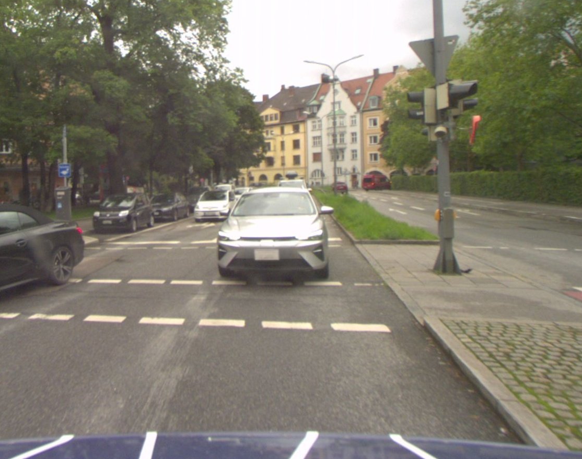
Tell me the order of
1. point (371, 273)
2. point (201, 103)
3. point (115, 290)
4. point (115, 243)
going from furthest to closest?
point (201, 103)
point (115, 243)
point (371, 273)
point (115, 290)

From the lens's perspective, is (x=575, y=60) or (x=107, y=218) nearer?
(x=107, y=218)

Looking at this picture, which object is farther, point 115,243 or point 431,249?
point 115,243

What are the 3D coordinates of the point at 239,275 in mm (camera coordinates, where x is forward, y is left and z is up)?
(8357, 972, -783)

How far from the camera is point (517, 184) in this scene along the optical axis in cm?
3475

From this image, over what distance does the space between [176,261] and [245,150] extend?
57541 millimetres

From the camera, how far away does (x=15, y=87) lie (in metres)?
23.9

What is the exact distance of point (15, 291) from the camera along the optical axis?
244 inches

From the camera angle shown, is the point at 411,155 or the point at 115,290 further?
the point at 411,155

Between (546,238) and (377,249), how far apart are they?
20.0ft

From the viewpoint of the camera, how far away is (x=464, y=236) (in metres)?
16.5

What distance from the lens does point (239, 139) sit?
64934mm

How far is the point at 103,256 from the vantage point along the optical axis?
1141 centimetres

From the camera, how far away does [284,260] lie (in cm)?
784

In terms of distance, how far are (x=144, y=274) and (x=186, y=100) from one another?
1937 cm

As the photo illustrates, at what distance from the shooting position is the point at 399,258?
11.5m

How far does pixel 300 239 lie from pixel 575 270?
5.56 metres

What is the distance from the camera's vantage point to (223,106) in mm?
28264

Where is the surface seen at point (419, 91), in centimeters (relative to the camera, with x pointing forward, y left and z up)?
(6513, -1468, 1741)

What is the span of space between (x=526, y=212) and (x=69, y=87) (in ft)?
74.7

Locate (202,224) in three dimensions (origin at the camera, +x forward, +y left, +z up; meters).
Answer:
(21.89, 4.25, 0.20)

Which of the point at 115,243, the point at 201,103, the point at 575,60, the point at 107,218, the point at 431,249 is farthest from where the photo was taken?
the point at 575,60

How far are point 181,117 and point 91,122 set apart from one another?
22.0 ft
